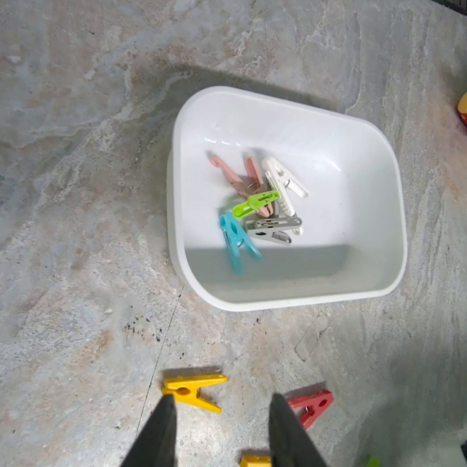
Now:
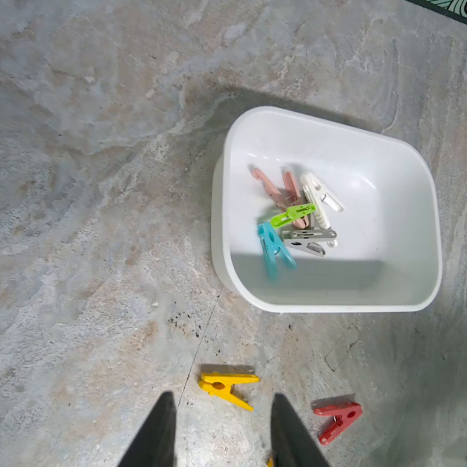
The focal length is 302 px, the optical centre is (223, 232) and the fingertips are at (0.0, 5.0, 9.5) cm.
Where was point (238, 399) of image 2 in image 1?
[205, 402]
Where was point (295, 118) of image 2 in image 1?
[253, 99]
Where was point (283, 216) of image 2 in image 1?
[245, 205]
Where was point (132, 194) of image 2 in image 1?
[75, 190]
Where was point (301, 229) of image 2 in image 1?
[266, 218]
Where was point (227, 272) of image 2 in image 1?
[183, 273]
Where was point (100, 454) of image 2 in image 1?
out of view
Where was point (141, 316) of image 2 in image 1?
[93, 326]
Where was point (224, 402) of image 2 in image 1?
[191, 407]
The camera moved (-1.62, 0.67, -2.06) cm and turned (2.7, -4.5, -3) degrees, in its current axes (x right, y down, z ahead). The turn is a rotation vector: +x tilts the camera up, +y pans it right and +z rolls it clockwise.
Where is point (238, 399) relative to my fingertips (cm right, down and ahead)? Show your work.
Same point in image 1: (205, 402)
Lens distortion: small
Corrected for the turn = (205, 402) rotated by (-2.7, 4.5, 3) degrees = (219, 420)
Parallax in y = 420 − 399 = 21 px
Pixels from centre = 420 − 232 = 188 px
Depth = (focal length × move down − pixels from centre × move ahead) ÷ parallax = (302 × 0.67 − 188 × (-2.06)) ÷ 21 = (202.34 − (-387.28)) ÷ 21 = 589.62 ÷ 21 = 28.1 cm
Right of the camera ≈ 1.4 cm
Down from the camera ≈ 14.6 cm
From the fingertips = (right, down, depth) − fingertips = (1.4, 14.6, 28.1) − (0.0, 5.0, 9.5) = (1.4, 9.6, 18.6) cm
If I closed now, would that point be between the fingertips? no
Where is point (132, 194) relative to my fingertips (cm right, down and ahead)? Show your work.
Same point in image 1: (75, 190)
Lens distortion: small
Corrected for the turn = (75, 190) rotated by (-2.7, 4.5, 3) degrees = (106, 199)
Parallax in x = 106 − 132 = -26 px
Pixels from centre = 106 − 223 = -117 px
Depth = (focal length × move right − pixels from centre × move ahead) ÷ parallax = (302 × (-1.62) − (-117) × (-2.06)) ÷ (-26) = (-489.24 − 241.02) ÷ (-26) = -730.26 ÷ (-26) = 28.1 cm
Right of the camera ≈ -8.4 cm
Down from the camera ≈ -3.3 cm
From the fingertips = (right, down, depth) − fingertips = (-8.4, -3.3, 28.1) − (0.0, 5.0, 9.5) = (-8.4, -8.3, 18.6) cm
If I closed now, would that point be between the fingertips? no
